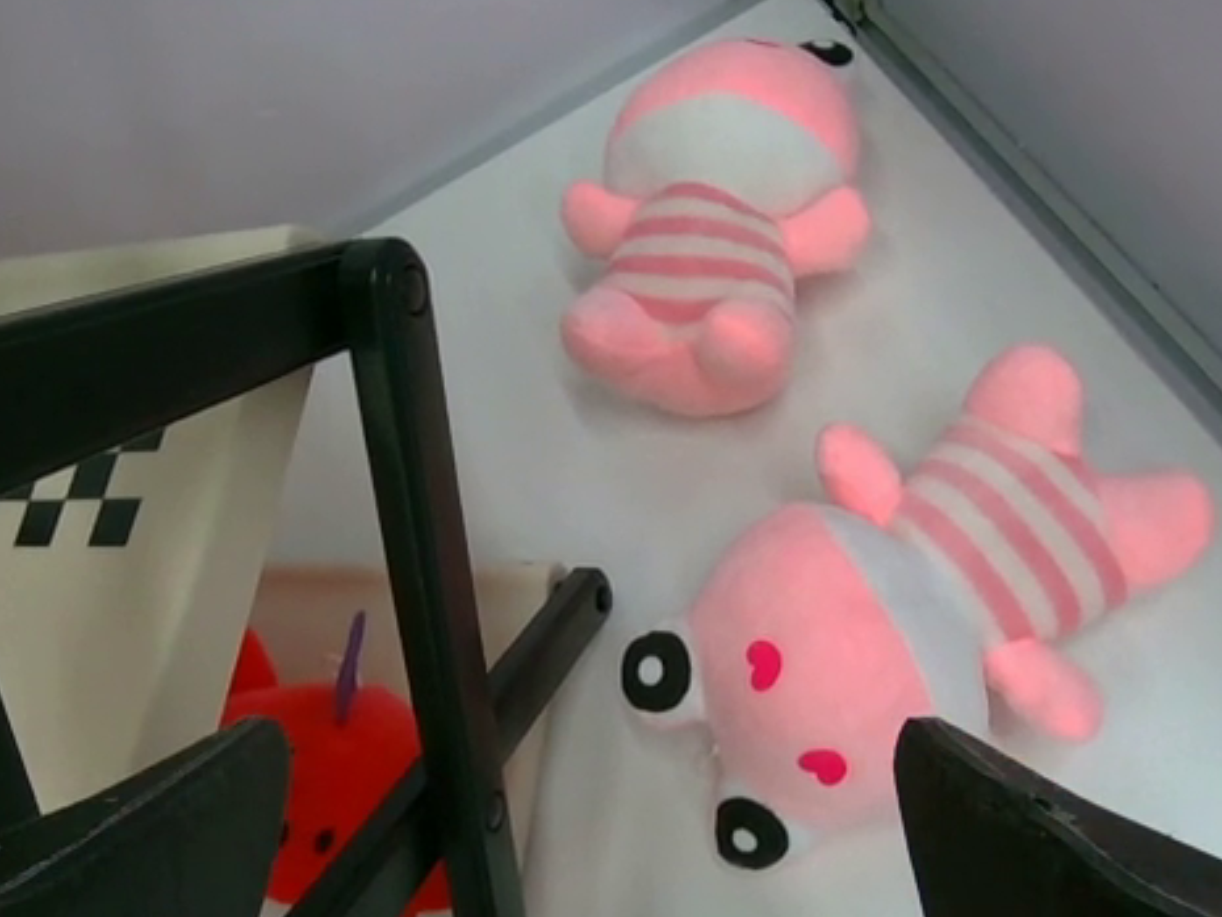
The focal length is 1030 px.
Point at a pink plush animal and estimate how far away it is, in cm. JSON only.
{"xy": [724, 201], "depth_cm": 42.7}
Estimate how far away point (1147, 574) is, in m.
0.343
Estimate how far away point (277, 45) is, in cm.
50.1
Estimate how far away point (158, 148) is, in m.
0.520
